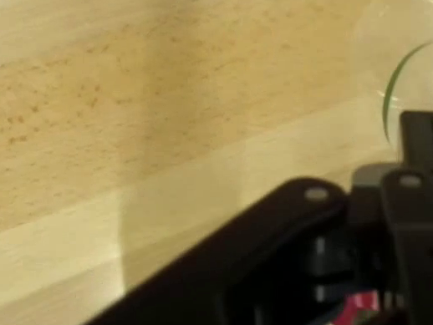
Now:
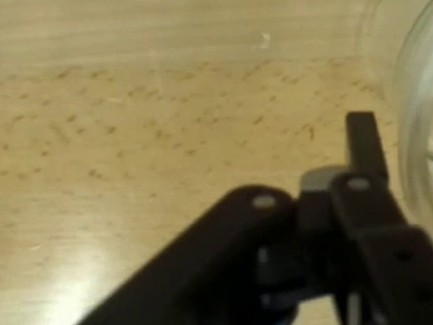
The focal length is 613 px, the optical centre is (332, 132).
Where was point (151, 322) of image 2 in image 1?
on the gripper
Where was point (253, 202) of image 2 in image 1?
on the gripper
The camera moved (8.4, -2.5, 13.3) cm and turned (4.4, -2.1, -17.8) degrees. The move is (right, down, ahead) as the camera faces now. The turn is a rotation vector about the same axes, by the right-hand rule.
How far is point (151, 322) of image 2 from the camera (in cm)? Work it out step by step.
In image 1: it moves with the camera, so can't triangulate
Depth ≈ 8.7 cm
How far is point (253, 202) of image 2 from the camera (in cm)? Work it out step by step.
In image 1: it moves with the camera, so can't triangulate
Depth ≈ 11.6 cm
